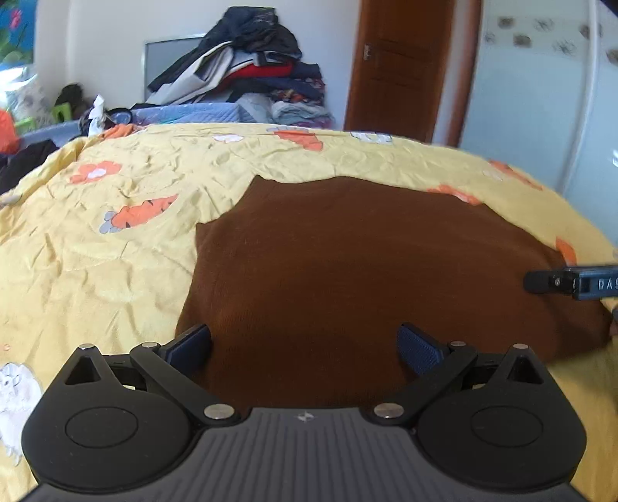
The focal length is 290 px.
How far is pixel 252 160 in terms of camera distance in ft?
1.400

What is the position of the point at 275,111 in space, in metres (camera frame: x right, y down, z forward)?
(-0.209, -1.032, 1.839)

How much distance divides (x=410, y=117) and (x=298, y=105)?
1203 mm

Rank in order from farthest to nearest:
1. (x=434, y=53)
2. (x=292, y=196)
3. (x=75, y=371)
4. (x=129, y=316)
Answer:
(x=434, y=53) → (x=292, y=196) → (x=129, y=316) → (x=75, y=371)

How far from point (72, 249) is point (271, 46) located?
191.1 centimetres

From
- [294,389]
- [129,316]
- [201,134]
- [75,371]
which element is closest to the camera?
[75,371]

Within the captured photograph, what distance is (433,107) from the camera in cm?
234.3

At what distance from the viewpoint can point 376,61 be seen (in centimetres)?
204.5

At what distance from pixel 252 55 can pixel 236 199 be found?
1.782 meters

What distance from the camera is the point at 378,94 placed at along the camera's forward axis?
223.5 centimetres

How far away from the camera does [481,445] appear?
0.140ft

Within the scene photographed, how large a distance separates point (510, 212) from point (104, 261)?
21.91 inches

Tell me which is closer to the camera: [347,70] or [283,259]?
[283,259]

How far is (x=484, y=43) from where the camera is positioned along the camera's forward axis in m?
1.000

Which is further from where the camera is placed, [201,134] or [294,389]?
[201,134]

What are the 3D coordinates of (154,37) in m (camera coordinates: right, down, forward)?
(-1.285, -1.886, 1.666)

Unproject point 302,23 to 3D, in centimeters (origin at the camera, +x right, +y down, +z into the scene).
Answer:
(-2.6, -192.4, 179.6)

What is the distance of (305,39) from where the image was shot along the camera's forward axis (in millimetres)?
1890

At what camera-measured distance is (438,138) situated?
2436 millimetres

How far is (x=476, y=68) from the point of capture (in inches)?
44.64

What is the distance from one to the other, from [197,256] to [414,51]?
279.1 cm

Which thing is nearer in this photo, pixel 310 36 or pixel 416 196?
pixel 416 196

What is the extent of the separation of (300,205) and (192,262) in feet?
0.401
